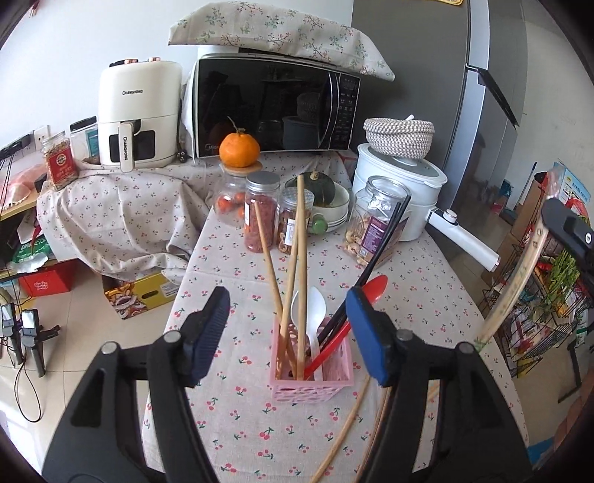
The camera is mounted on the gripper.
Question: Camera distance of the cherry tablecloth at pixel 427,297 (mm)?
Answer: I'd say 378 mm.

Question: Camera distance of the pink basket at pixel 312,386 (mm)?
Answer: I'd say 163 mm.

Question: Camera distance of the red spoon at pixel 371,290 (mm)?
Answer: I'd say 199 mm.

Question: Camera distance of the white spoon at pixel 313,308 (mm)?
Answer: I'd say 211 mm.

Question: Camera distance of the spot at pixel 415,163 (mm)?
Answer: I'd say 468 mm.

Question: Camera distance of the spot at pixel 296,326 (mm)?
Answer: I'd say 210 mm.

